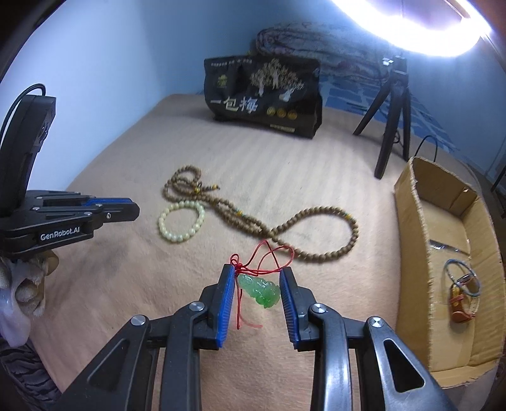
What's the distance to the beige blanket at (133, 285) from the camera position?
17.5 centimetres.

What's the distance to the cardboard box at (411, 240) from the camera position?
14.6 centimetres.

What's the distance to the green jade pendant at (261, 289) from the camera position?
11.5 centimetres.

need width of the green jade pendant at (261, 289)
1.4 centimetres.

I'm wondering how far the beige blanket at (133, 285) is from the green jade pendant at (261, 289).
15.3 centimetres.

